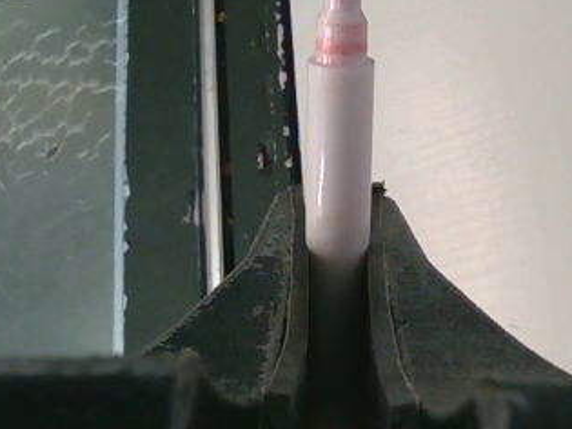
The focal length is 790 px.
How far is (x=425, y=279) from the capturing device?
0.104 meters

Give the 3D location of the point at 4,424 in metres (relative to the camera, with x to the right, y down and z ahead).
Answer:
(-0.012, 0.009, 0.035)

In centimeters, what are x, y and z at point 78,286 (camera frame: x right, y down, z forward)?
(-12.2, 4.1, 48.4)

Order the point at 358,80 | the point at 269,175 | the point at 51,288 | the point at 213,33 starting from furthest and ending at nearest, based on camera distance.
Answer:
the point at 51,288
the point at 213,33
the point at 269,175
the point at 358,80

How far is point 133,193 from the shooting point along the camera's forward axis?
0.469 meters

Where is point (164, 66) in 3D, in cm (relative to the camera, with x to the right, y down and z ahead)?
(-7.3, -9.0, 47.4)

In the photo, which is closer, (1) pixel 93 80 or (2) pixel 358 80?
(2) pixel 358 80

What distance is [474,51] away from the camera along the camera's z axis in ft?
1.167

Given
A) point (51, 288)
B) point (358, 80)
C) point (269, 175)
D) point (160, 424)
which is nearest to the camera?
point (160, 424)

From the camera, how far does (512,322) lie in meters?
0.325

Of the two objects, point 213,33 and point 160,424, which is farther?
point 213,33

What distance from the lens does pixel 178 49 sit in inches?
18.50

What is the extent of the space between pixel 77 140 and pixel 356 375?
0.462 metres

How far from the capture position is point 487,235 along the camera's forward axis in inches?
13.27

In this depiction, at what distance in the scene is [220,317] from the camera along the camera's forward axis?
93 millimetres

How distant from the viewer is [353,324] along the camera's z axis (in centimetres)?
9.0

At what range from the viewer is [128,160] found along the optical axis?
47.8 cm

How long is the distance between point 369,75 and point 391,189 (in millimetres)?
273

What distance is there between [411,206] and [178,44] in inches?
7.50

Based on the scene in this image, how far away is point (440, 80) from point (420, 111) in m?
0.017

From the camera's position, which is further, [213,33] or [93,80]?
[93,80]

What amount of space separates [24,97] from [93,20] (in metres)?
0.077

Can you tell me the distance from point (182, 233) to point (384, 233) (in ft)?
1.066
